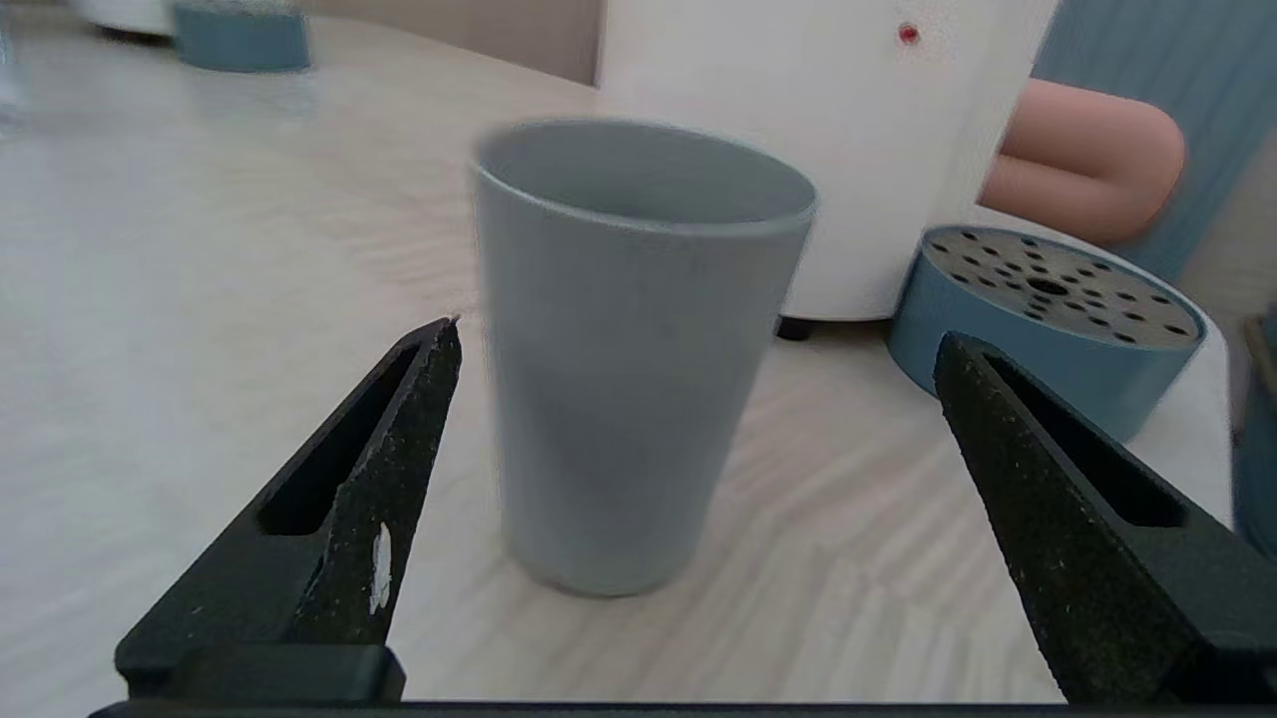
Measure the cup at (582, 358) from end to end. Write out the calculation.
True size ≈ 12.7 cm
Edge pixels: (512, 554), (666, 126)
Apparent size = √((666 − 512)² + (554 − 126)²) = 455 px
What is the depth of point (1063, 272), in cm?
31.6
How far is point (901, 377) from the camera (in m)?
0.306
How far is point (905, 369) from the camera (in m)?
0.309
